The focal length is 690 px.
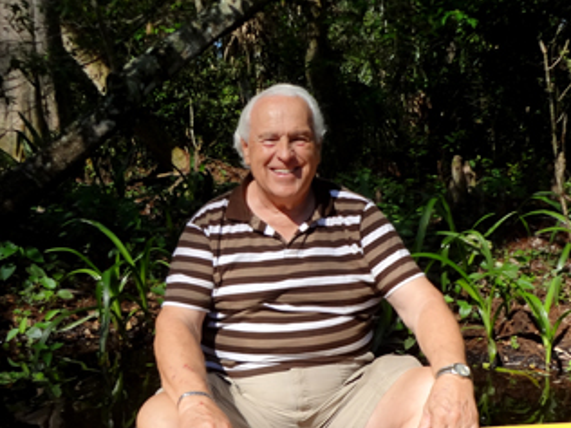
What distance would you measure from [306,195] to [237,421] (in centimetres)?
71

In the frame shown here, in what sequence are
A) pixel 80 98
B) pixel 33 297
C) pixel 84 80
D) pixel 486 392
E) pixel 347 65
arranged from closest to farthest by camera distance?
1. pixel 486 392
2. pixel 33 297
3. pixel 84 80
4. pixel 80 98
5. pixel 347 65

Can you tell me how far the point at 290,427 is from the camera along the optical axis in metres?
1.93

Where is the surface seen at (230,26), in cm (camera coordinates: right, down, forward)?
(-40, -137, 525)

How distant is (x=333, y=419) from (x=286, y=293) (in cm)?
39

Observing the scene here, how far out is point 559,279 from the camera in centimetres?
372

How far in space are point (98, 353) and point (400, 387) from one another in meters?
2.72

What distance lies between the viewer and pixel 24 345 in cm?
419

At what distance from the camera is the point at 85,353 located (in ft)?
13.5

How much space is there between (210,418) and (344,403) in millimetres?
525

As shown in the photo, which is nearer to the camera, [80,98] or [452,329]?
[452,329]

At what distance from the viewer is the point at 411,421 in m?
1.71

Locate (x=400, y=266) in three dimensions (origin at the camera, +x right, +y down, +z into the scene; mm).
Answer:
(334, 154, 1991)

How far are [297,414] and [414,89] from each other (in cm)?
729

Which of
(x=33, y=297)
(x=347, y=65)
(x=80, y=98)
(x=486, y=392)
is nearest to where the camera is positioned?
(x=486, y=392)

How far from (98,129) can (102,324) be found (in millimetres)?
1520

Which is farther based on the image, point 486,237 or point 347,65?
point 347,65

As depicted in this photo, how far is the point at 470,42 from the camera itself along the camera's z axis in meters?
7.66

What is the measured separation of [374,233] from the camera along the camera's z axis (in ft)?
6.74

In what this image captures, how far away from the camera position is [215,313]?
2.03 meters

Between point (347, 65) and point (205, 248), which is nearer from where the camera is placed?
point (205, 248)

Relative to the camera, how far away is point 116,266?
13.3ft

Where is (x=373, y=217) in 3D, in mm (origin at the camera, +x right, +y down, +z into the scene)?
(267, 13, 2098)
